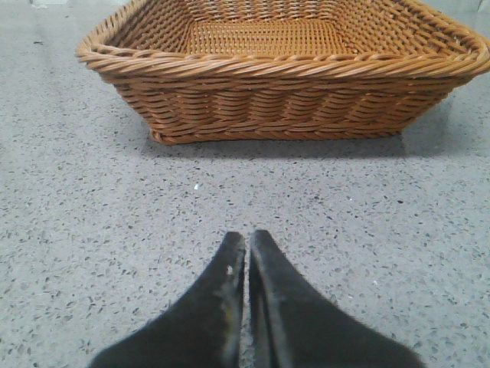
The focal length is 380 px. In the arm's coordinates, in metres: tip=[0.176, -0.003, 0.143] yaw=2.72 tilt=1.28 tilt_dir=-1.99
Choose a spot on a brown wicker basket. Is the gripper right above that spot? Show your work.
Brown wicker basket: pixel (283, 92)
Where the gripper would land: (239, 345)
Offset right in the picture ≈ 0.023 m
Offset up in the picture ≈ 0.125 m
Picture right, in the arm's axes = (cos(yaw), sin(yaw)) = (cos(2.72), sin(2.72)) = (-0.912, 0.409)
Picture up, in the arm's axes = (-sin(yaw), cos(yaw)) = (-0.409, -0.912)
Move = offset right * picture right + offset up * picture up = 0.023 * (-0.912, 0.409) + 0.125 * (-0.409, -0.912) = (-0.072, -0.105) m
Target = tip + move = (0.176, -0.003) + (-0.072, -0.105) = (0.104, -0.108) m
Distance to move = sqrt((-0.072)^2 + (-0.105)^2) = 0.127 m
Lined up (within 0.02 m)? 0.127 >= 0.02, so no
